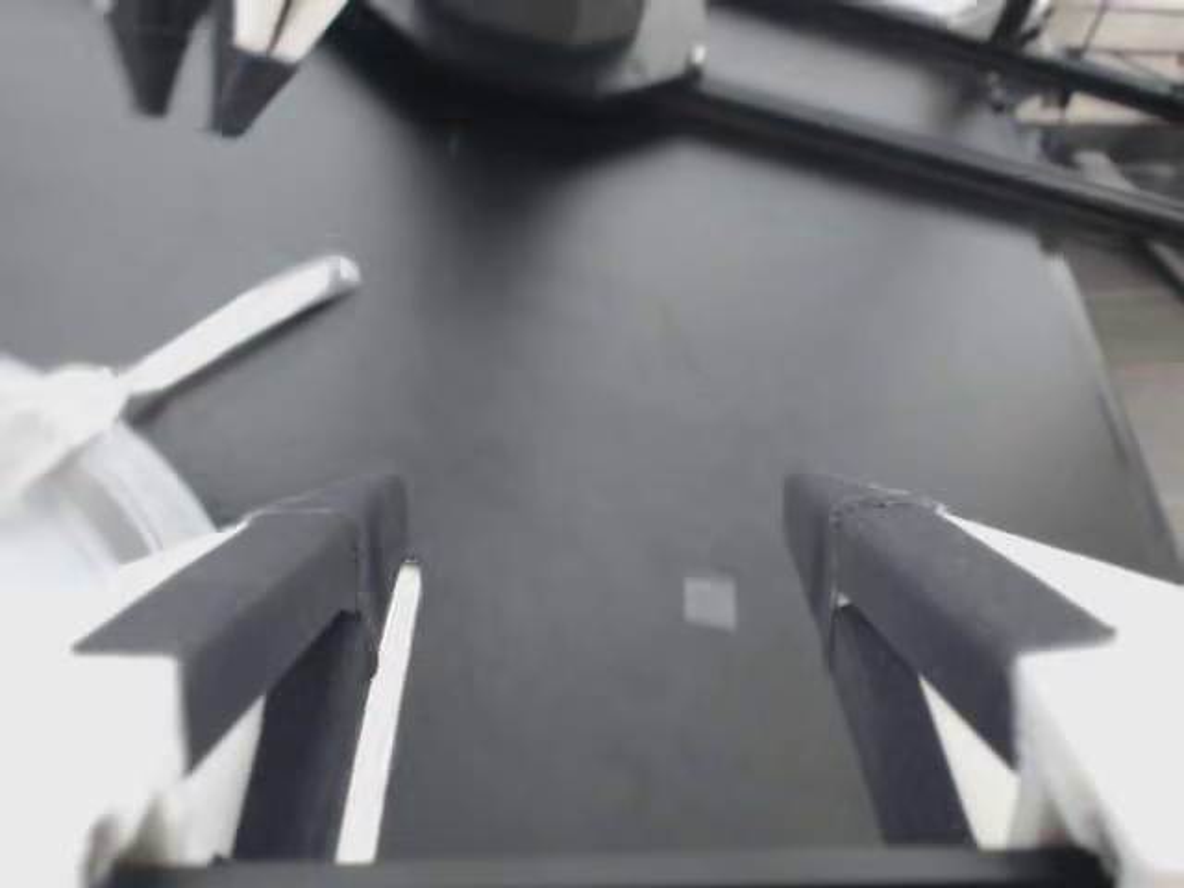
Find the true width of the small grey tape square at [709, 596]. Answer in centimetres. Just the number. 1.9
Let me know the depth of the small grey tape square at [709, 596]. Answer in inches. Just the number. 16.6
